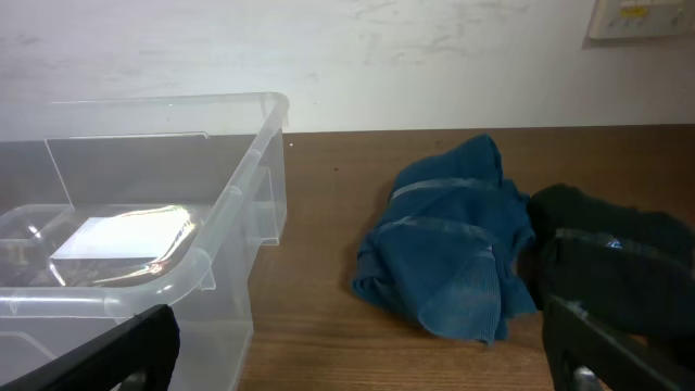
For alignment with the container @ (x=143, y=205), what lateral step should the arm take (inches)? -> 10.0 inches left
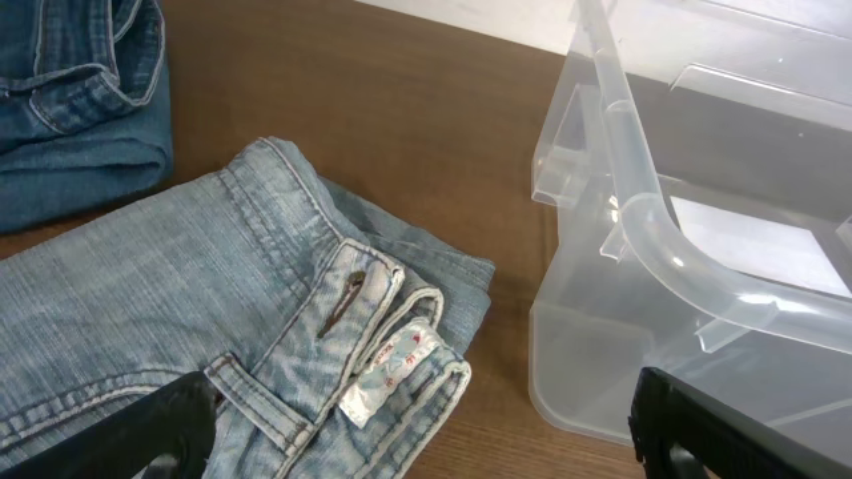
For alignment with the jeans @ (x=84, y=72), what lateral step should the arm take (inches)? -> 7.3 inches left
